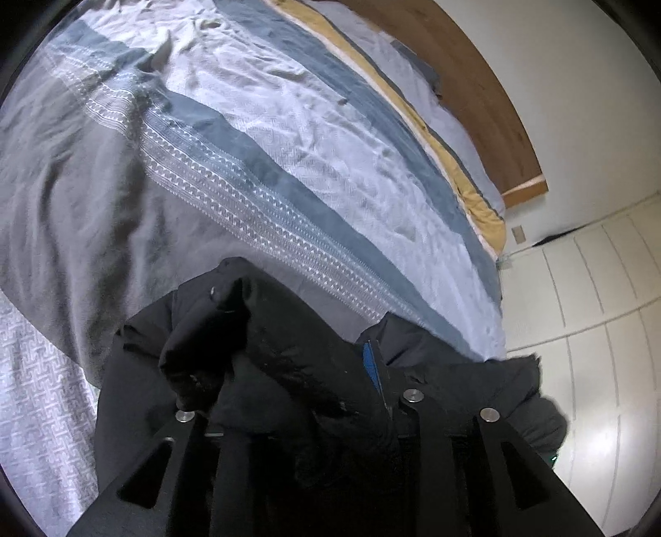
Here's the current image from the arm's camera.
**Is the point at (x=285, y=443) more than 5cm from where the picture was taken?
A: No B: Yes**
B

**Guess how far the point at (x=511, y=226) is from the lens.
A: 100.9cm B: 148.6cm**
B

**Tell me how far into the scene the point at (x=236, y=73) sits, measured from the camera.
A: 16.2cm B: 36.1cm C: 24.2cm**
C

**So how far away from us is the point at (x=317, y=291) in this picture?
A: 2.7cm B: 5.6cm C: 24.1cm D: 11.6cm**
C

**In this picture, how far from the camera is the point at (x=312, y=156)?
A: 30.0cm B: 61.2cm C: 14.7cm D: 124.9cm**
A

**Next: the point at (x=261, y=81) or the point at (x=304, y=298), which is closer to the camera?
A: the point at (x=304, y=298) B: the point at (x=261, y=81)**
A

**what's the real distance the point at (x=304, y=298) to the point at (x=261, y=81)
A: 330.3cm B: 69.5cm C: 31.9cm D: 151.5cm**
C

